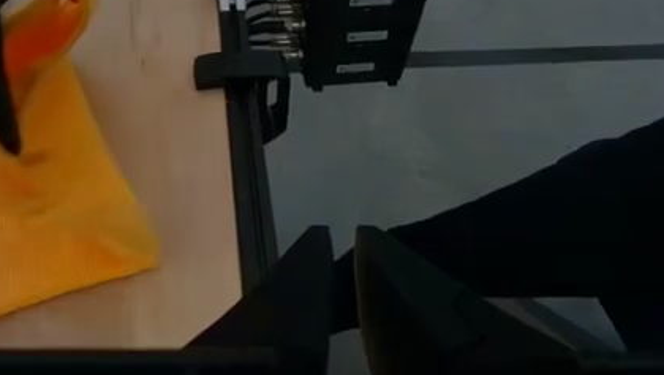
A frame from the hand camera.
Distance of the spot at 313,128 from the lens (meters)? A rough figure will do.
1.3 meters
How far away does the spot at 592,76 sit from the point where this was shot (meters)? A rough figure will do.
1.6 meters
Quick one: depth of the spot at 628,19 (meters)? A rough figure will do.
1.8 meters
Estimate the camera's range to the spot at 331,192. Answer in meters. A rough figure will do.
1.2 meters
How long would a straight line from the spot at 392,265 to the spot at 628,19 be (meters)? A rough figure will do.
2.1 meters
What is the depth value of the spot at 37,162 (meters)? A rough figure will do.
0.3 meters
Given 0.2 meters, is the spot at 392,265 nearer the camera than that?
yes
